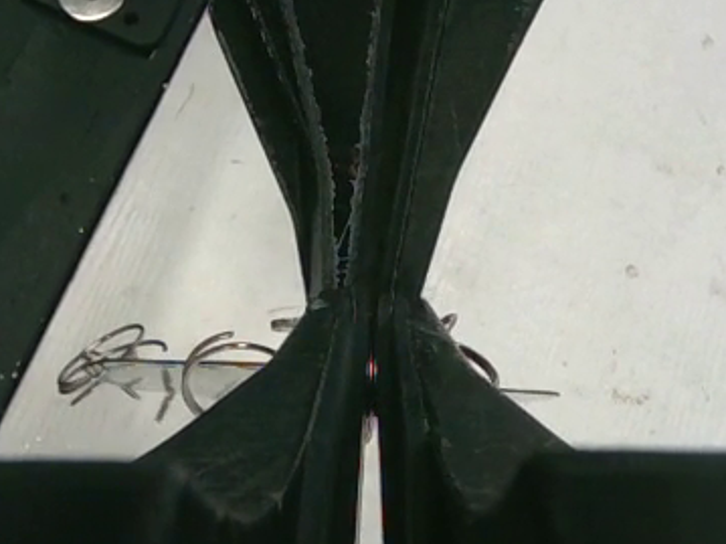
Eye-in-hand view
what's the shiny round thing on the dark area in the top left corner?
a metal screw or rivet head
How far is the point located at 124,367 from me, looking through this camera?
~377 mm.
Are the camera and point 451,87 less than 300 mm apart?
Yes.
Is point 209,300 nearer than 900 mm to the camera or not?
Yes.
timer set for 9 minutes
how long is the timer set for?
9 minutes
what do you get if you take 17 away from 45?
28
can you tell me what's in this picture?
black gripper fingers are closed over what looks like a fishing lure with metal hooks, above a pale, slightly marked surface with a dark panel off to the left.
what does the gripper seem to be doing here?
picking up or placing a fishing lure
